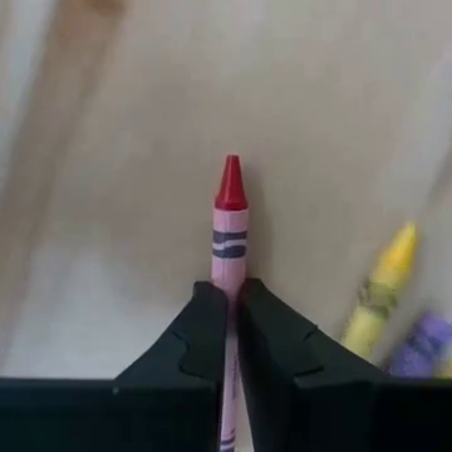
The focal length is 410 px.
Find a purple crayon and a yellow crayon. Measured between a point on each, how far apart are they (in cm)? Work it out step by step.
Purple crayon: at (418, 357), depth ~ 11.3 cm
Yellow crayon: at (387, 280), depth ~ 10.6 cm
Gap across the image ~ 2.6 cm
Depth gap = 11.3 - 10.6 = 0.7 cm
Straight-line distance = sqrt(gap across the image**2 + depth gap**2) = sqrt(2.6**2 + 0.7**2) = 2.7 cm
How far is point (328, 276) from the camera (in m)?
0.107
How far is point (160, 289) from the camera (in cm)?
10.5
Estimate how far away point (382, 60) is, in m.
0.093
